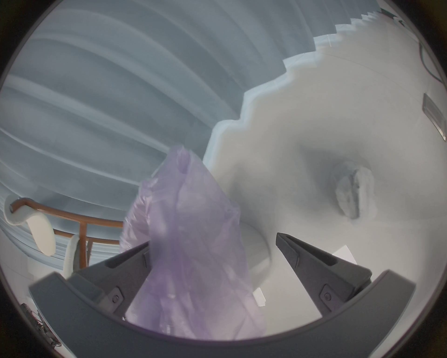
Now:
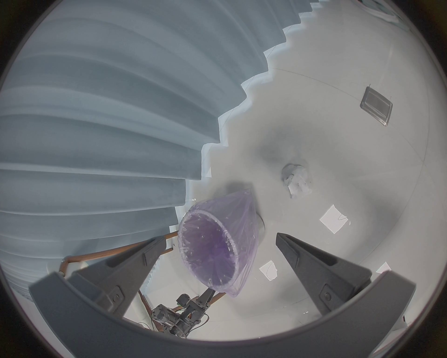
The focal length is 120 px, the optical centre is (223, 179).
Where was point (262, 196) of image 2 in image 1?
[286, 209]
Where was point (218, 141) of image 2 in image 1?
[237, 117]
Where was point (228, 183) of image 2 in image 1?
[235, 177]
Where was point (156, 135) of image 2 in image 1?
[158, 85]
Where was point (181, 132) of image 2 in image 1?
[190, 85]
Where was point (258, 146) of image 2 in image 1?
[294, 131]
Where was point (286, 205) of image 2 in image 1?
[325, 234]
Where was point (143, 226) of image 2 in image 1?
[115, 201]
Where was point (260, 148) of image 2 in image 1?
[298, 132]
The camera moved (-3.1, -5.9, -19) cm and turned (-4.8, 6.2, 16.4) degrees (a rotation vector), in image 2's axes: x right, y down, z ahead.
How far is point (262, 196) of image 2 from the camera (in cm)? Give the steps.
Match in image 1: (286, 209)
Lens distortion: too large to triangulate
Estimated depth ~ 44.4 cm
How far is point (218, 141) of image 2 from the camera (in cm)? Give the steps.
Match in image 1: (237, 117)
Lens distortion: too large to triangulate
Estimated depth ~ 53.6 cm
